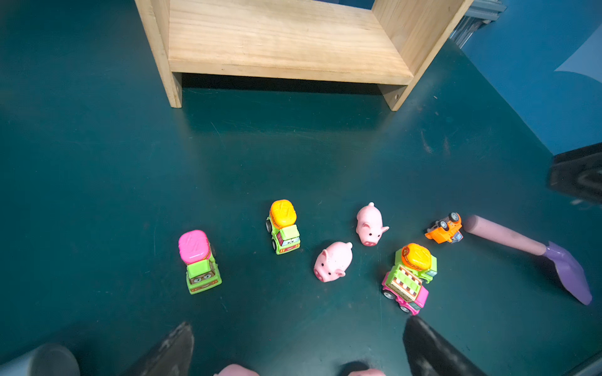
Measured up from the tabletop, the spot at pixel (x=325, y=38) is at 65 mm.
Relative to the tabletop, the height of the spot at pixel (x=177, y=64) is 58 mm.
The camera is 238 mm above the tabletop.
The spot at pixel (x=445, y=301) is 0 mm above the tabletop.
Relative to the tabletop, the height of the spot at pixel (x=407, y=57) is 74 mm.
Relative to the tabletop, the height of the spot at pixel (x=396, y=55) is 66 mm.
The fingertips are 133 mm off the tabletop.
